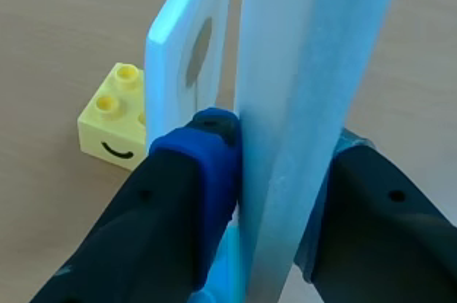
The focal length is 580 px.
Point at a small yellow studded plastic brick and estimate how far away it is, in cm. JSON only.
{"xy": [111, 123], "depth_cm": 19.5}
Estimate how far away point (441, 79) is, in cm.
24.7
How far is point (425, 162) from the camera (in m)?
0.22
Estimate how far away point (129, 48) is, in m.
0.24
